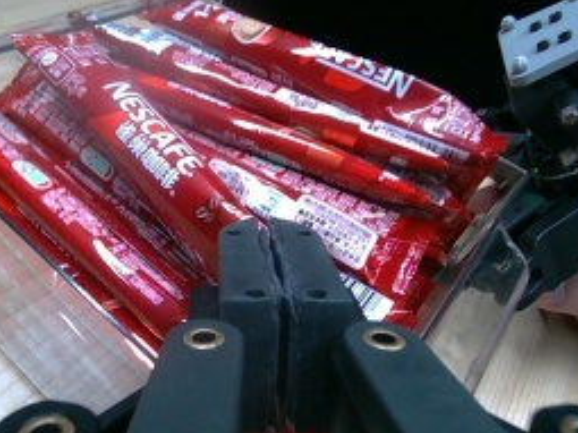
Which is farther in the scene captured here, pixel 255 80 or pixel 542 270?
pixel 542 270

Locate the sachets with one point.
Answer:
(187,155)

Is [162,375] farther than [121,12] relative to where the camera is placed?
No

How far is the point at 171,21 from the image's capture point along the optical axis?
0.632 feet

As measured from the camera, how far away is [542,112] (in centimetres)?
21.0

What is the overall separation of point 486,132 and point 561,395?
150mm

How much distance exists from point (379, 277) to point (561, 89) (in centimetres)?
12.3

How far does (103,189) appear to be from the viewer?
0.133m

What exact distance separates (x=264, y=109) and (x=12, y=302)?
0.333 ft

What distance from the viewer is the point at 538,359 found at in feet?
0.864

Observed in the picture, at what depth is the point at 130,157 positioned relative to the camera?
0.129 m

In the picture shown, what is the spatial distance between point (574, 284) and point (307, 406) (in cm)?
18.9

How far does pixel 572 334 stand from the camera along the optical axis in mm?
283

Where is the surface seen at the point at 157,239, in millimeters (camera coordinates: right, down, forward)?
(-32, 6, 116)

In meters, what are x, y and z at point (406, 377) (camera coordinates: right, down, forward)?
(0.015, 0.021, 0.066)

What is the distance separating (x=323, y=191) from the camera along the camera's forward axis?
0.487 feet

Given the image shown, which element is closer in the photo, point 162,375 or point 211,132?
point 162,375

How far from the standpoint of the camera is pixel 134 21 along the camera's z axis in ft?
0.589
